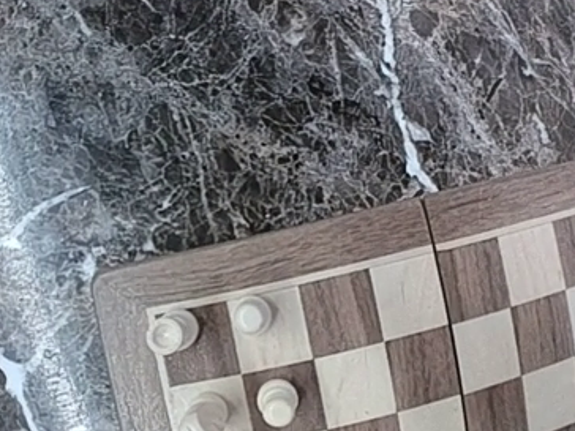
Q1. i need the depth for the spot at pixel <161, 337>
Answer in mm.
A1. 209

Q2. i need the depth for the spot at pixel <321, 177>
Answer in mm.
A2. 249

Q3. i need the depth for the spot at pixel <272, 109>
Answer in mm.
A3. 252

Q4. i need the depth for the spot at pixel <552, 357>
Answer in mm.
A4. 218

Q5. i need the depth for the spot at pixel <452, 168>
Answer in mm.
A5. 252

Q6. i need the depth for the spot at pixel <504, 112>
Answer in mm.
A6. 257

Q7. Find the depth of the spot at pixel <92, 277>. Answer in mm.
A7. 216

